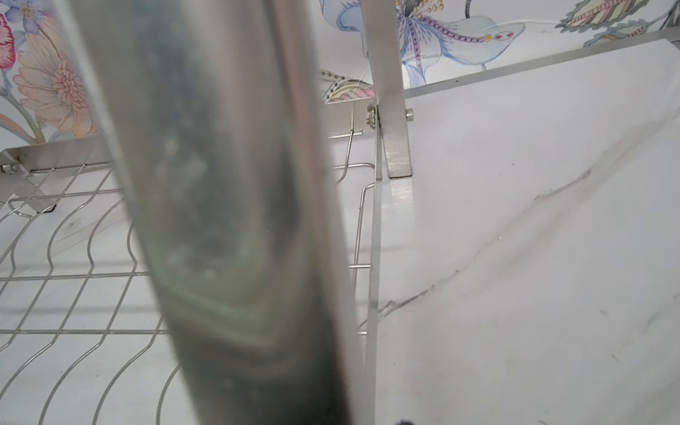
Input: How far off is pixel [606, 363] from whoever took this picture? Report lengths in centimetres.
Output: It's about 20.7 centimetres away.
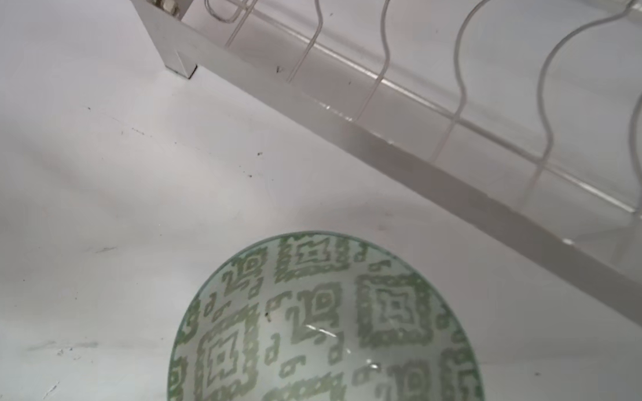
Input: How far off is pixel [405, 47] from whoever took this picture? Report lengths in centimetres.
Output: It's about 24.8 centimetres away.
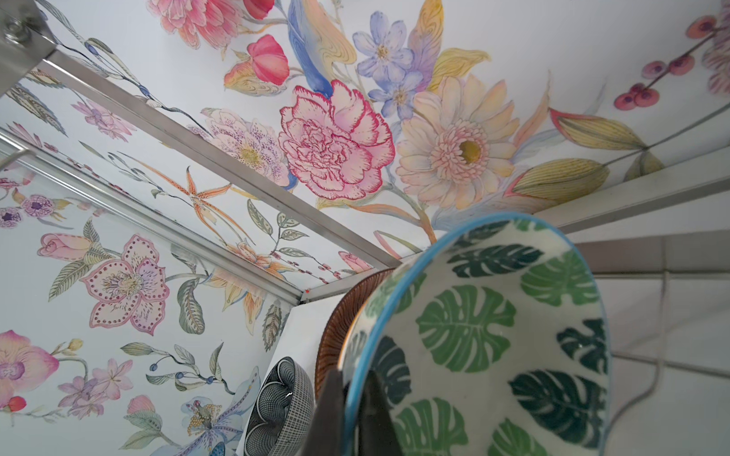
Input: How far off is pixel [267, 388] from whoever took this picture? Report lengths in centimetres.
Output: It's about 41.5 centimetres away.
